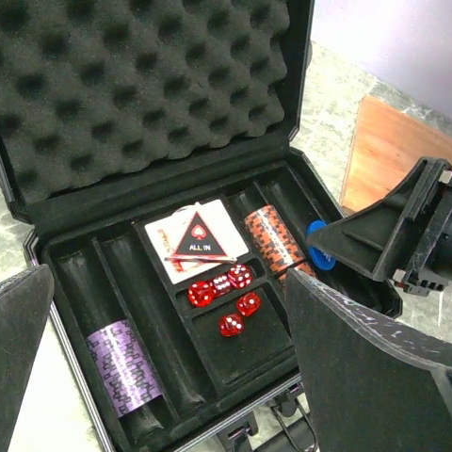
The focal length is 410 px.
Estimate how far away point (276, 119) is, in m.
0.457
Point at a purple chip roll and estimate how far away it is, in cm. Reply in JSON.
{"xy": [124, 369], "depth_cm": 32.1}
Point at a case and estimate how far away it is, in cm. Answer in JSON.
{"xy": [136, 93], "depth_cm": 36.0}
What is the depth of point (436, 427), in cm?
6.1
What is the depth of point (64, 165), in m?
0.354
